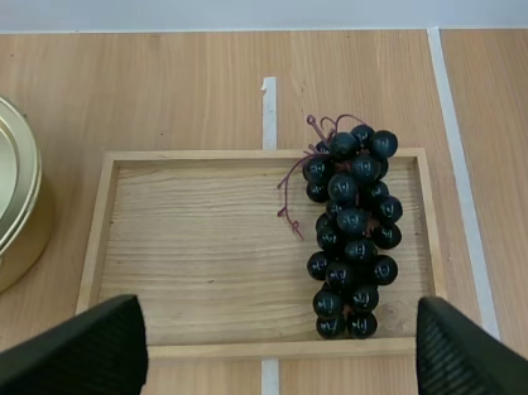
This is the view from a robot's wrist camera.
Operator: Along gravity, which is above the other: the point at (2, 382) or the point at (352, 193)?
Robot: The point at (2, 382).
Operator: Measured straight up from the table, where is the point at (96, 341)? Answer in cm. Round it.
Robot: About 27 centimetres.
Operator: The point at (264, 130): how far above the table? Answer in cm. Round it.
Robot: About 0 centimetres.
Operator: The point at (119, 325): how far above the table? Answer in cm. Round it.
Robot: About 26 centimetres.
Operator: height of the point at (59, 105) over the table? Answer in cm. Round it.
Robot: About 0 centimetres.
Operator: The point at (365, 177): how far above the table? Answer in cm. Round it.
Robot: About 7 centimetres.
